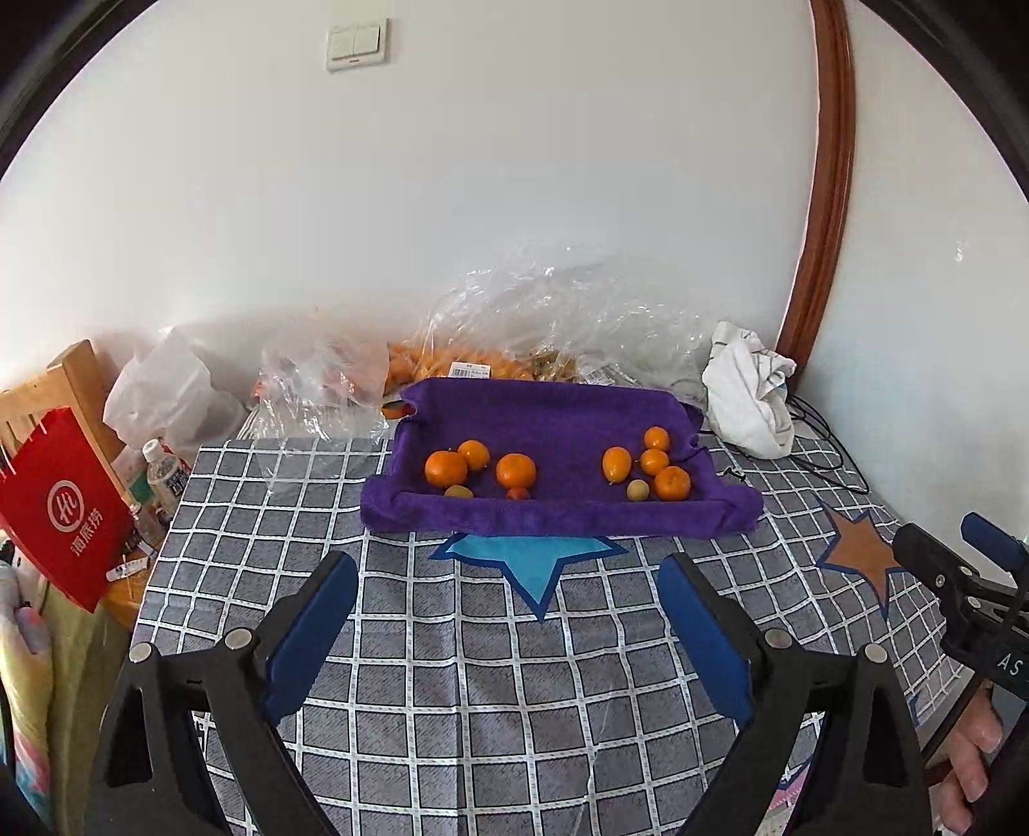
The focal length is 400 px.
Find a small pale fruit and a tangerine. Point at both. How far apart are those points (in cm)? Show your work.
Small pale fruit: at (637, 492), depth: about 38.5 cm
Tangerine: at (516, 471), depth: about 38.7 cm
Difference across the image: about 12.6 cm
Depth difference = 38.7 - 38.5 = 0.2 cm
Total distance = sqrt(difference across the image^2 + depth difference^2) = sqrt(12.6^2 + 0.2^2) = 12.6 cm
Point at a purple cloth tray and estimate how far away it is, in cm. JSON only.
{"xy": [563, 425], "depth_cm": 49.0}
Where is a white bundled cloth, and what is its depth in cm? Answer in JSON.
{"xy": [748, 413], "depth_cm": 44.6}
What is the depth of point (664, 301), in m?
0.526
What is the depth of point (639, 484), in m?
0.389
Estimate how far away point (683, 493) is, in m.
0.379
